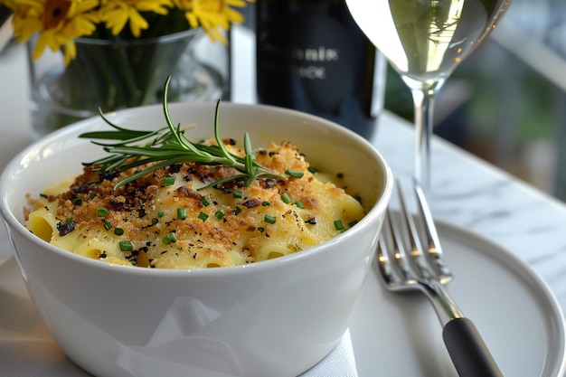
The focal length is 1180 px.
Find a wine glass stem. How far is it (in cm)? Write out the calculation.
Pixel: (423, 128)
Edge pixels: (423, 188), (425, 82)
Size in pixels = sqrt((425 - 423)^2 + (188 - 82)^2) = 106 px
Real size: about 5.1 cm
Distance from the camera = focal length * real size / size in pixels = 1180 * 5.1 / 106 = 56.8 cm
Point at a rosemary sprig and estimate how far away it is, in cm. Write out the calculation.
Pixel: (169, 151)
Edge pixels: (79, 136), (279, 176)
Size in pixels = sqrt((279 - 79)^2 + (176 - 136)^2) = 204 px
Real size: about 8.4 cm
Distance from the camera = focal length * real size / size in pixels = 1180 * 8.4 / 204 = 48.6 cm
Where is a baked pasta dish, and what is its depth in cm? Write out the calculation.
Pixel: (196, 212)
Edge pixels: (25, 223), (359, 204)
Size in pixels = sqrt((359 - 25)^2 + (223 - 204)^2) = 335 px
Real size: about 13.1 cm
Distance from the camera = focal length * real size / size in pixels = 1180 * 13.1 / 335 = 46.1 cm
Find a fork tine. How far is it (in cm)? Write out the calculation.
Pixel: (431, 236)
Edge pixels: (413, 179), (445, 282)
Size in pixels = sqrt((445 - 413)^2 + (282 - 179)^2) = 108 px
Real size: about 4.8 cm
Distance from the camera = focal length * real size / size in pixels = 1180 * 4.8 / 108 = 52.4 cm
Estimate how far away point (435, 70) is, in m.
0.550
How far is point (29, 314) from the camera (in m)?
0.486
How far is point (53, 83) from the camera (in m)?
0.657
